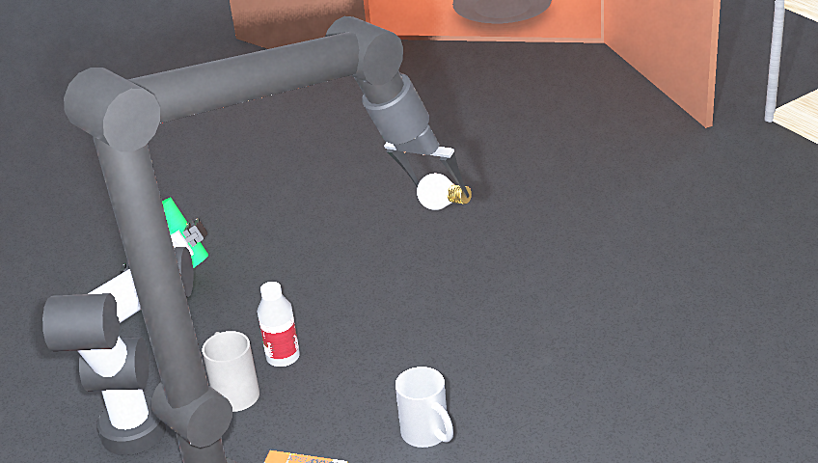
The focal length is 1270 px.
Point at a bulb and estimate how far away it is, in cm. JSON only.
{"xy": [440, 192], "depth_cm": 179.8}
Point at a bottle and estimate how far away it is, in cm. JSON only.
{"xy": [277, 326], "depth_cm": 187.3}
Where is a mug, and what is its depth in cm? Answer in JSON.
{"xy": [422, 407], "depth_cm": 171.1}
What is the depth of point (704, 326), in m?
1.914
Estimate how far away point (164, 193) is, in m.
2.345
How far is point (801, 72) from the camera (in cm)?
251.7
